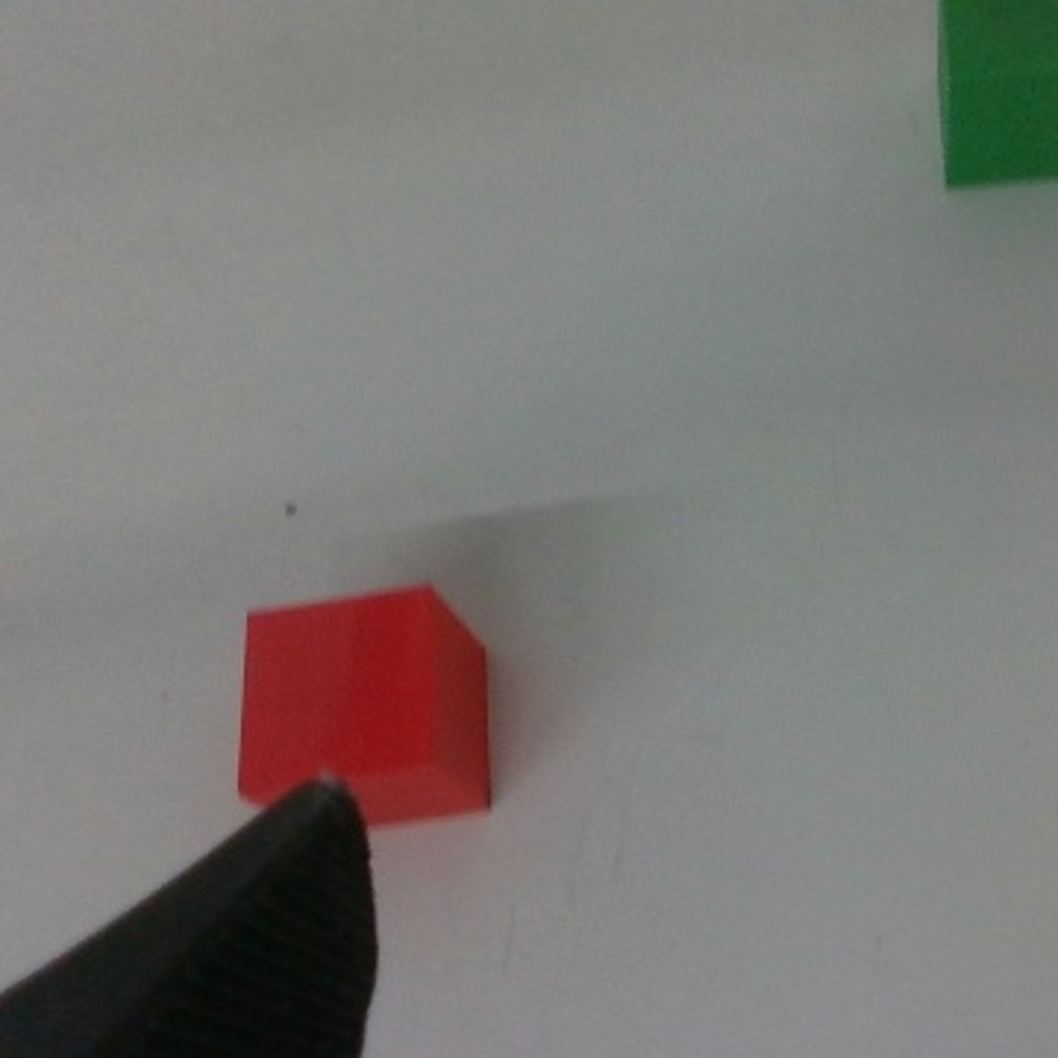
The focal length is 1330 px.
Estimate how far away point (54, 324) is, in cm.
46.4
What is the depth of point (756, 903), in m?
0.354
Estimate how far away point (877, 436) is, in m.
0.403
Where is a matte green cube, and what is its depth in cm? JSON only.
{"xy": [1030, 48], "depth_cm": 39.1}
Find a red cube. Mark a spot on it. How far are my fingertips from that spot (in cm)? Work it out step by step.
Where the fingertips would meet: at (774, 881), depth ≈ 11.9 cm
Red cube: at (362, 665), depth ≈ 33.8 cm
Forward = object depth - fingertip depth = 33.8 - 11.9 = 21.9 cm
Right of the fingertips ≈ -9.2 cm
Down from the fingertips ≈ 0.4 cm
Straight-line distance = √(forward² + right² + down²) = √(21.9² + (-9.2)² + 0.4²) = 23.8 cm
